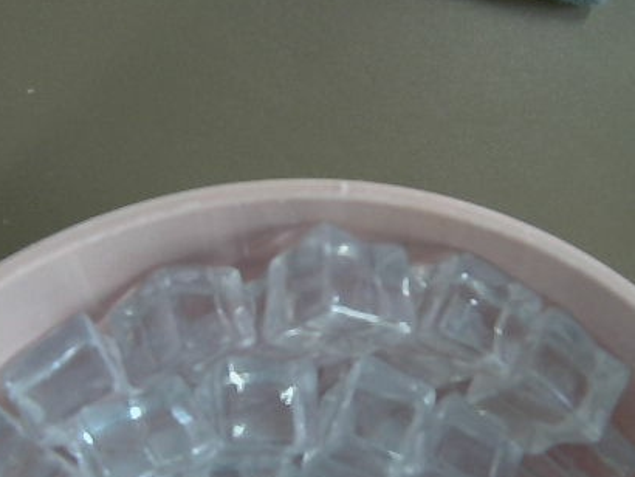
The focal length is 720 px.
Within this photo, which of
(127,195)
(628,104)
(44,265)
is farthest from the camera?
(628,104)

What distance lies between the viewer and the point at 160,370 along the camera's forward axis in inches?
6.02

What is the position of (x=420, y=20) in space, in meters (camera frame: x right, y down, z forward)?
(0.033, -0.071, 0.235)

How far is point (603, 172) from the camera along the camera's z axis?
236 millimetres

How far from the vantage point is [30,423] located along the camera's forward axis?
0.478ft

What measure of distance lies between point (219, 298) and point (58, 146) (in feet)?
0.321

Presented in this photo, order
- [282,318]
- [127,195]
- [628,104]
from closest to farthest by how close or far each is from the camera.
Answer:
[282,318], [127,195], [628,104]

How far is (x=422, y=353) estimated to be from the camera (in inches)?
6.03

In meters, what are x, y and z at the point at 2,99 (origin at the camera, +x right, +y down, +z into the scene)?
(-0.095, -0.042, 0.218)

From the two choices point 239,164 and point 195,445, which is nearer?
point 195,445

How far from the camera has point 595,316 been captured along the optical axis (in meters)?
0.140

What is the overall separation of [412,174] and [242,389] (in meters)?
0.103

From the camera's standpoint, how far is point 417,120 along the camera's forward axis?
231 millimetres

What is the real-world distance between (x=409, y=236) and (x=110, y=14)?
0.136m

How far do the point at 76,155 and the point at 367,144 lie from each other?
0.090m

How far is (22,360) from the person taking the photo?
14.4 cm

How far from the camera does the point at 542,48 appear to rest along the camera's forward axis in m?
0.238

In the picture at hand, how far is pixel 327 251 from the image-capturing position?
143mm

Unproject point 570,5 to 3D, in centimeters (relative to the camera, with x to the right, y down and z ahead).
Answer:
(8.5, -7.8, 24.1)

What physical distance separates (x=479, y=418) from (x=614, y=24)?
0.507 ft

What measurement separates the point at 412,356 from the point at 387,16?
0.126m

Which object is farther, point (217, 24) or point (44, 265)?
point (217, 24)

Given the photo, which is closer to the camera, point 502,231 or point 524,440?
point 502,231
